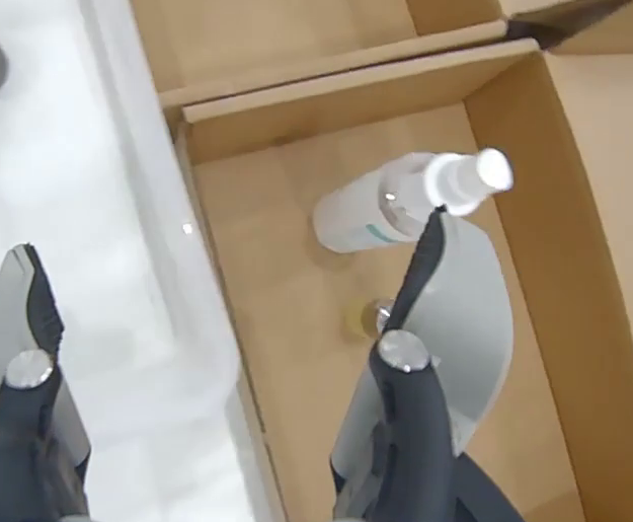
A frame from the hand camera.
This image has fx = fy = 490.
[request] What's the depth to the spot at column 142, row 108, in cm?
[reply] 18.5
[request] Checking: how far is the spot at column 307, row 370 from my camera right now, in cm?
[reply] 29.9
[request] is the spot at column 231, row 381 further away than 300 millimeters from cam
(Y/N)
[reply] N.
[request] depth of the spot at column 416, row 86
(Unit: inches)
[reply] 11.1
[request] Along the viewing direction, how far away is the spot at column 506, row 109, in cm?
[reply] 31.9
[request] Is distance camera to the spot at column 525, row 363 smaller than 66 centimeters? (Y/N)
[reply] Y.
